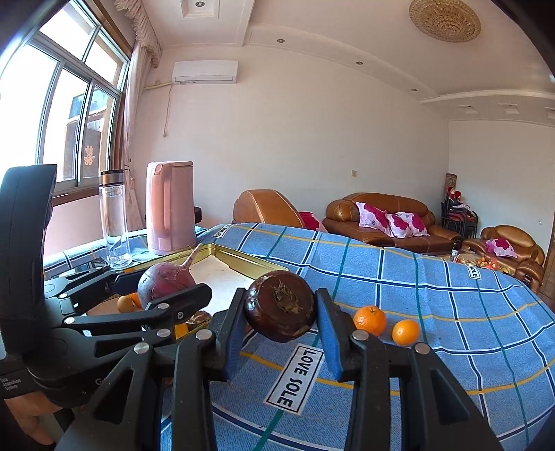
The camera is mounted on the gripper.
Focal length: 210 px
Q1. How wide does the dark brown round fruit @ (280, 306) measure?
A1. 0.037 m

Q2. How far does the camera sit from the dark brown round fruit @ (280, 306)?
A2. 0.102 m

